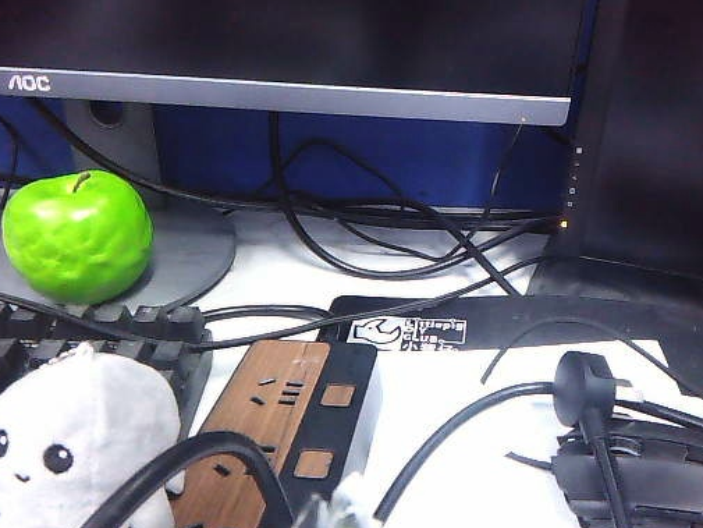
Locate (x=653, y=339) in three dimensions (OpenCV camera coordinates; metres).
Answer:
(0.183, 0.046, 0.376)

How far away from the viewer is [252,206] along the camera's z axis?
49.4 cm

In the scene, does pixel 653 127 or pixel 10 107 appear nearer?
pixel 653 127

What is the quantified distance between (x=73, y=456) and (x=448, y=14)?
275 mm

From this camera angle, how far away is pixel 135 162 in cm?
48.9

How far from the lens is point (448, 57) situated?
350 millimetres

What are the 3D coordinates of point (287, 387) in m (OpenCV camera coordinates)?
(-0.031, 0.059, 0.307)

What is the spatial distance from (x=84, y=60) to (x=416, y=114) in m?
0.190

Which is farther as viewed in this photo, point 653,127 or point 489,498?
point 653,127

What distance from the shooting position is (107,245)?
37.1 centimetres

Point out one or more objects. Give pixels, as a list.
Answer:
- wood-faced power strip (274, 445)

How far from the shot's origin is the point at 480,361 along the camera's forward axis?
370mm

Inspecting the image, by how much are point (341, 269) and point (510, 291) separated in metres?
0.123

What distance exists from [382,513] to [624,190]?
0.820ft

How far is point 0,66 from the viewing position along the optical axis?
1.215 ft

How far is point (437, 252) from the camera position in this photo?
19.35 inches

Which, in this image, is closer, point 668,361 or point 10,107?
point 668,361

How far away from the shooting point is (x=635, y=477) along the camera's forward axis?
261mm
